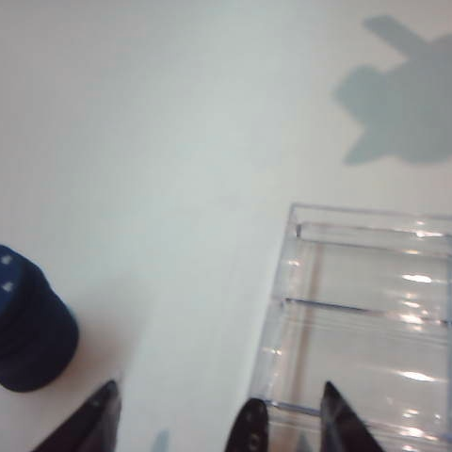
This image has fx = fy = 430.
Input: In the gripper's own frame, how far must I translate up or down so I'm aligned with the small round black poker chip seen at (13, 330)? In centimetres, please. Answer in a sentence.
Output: The TCP, moving up or down in the gripper's own frame to center on the small round black poker chip seen at (13, 330), needs to go 2.6 centimetres down.
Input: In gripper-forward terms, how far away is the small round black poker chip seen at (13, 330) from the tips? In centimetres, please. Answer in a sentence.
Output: The axial distance from the jaws to the small round black poker chip seen at (13, 330) is 4.9 centimetres.
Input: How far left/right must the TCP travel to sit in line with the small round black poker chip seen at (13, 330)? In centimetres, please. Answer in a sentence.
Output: The side-to-side move that centers the gripper on the small round black poker chip seen at (13, 330) is 7.8 centimetres left.
